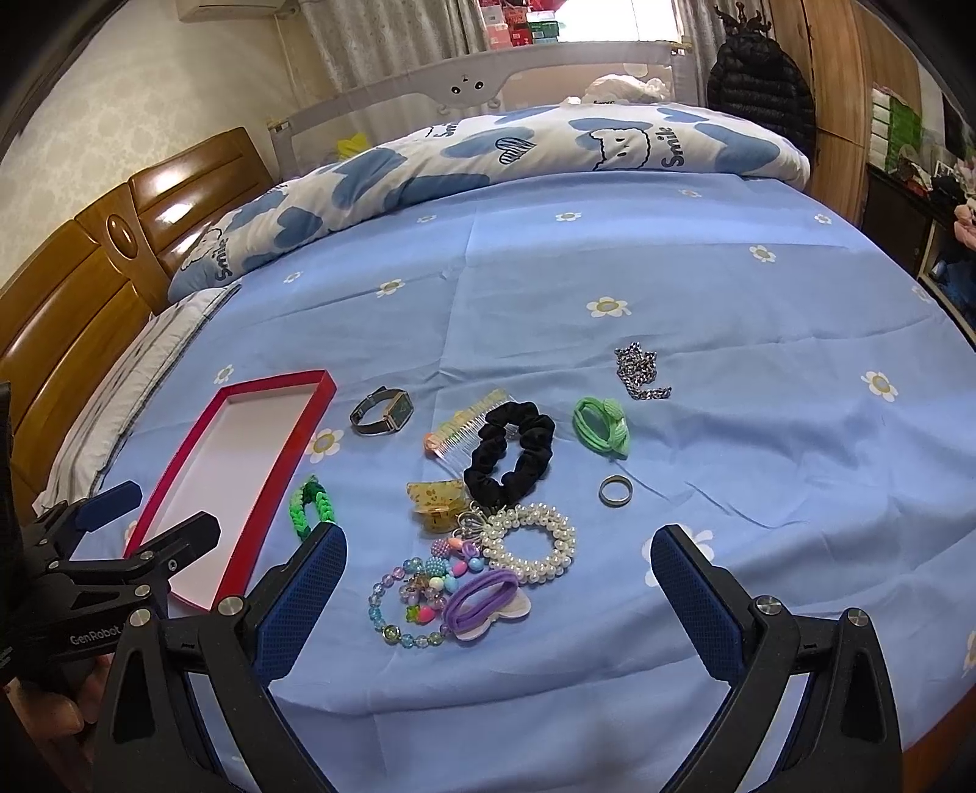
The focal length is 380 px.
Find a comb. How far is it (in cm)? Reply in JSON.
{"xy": [455, 438], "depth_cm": 31.4}
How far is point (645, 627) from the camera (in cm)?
16.5
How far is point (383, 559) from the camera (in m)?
0.25
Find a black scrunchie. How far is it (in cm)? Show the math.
Position in the image: (537, 427)
Edges: (479, 444), (544, 471)
Apparent span = sqrt((544 - 479)**2 + (471 - 444)**2) = 70 px
Real span ~ 5.3 cm
Distance from the camera = focal length * real span / apparent span = 380 * 5.3 / 70 = 28.8 cm
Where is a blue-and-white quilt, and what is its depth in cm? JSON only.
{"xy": [442, 161], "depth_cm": 75.6}
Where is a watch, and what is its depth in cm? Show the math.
Position in the image: (398, 411)
Edges: (355, 431), (409, 395)
Apparent span = sqrt((409 - 355)**2 + (431 - 395)**2) = 65 px
Real span ~ 6.2 cm
Distance from the camera = focal length * real span / apparent span = 380 * 6.2 / 65 = 36.2 cm
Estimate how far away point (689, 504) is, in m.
0.23
